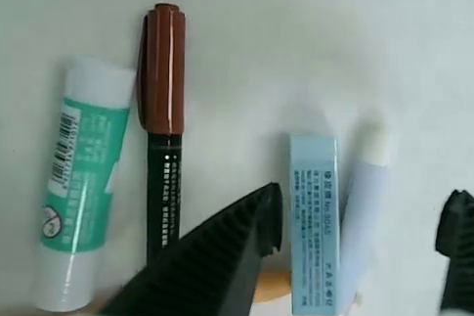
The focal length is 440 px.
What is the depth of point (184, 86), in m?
0.15
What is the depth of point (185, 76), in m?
0.16
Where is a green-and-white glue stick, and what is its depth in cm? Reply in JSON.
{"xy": [80, 181], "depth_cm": 13.9}
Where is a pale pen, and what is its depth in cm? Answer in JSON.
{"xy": [365, 181], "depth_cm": 17.4}
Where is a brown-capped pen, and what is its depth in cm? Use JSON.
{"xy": [161, 122], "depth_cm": 14.3}
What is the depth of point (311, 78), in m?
0.17
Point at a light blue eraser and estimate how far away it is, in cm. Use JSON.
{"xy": [314, 221], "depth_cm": 14.9}
